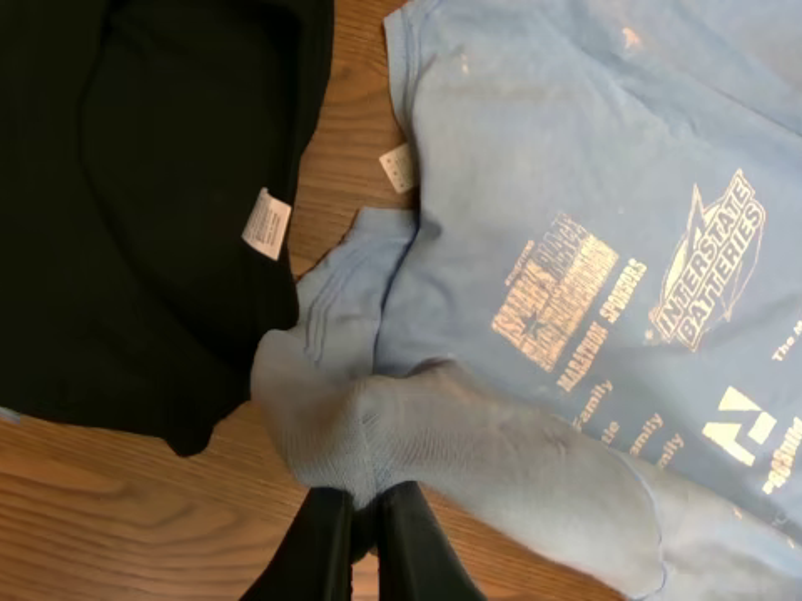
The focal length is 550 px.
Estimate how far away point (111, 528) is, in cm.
32.2
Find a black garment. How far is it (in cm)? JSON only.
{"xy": [87, 127], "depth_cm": 23.3}
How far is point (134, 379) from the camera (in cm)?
24.7
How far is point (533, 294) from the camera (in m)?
0.348
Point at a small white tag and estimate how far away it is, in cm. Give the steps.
Location: (264, 227)
Edges: (258, 251), (278, 200)
Apparent span = √((278 - 258)² + (251 - 200)²) = 55 px
Physical span ≈ 2.6 cm
Depth = focal length · physical span / apparent span = 550 · 2.6 / 55 = 26.0 cm
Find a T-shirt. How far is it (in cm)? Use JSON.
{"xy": [647, 274], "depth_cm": 35.5}
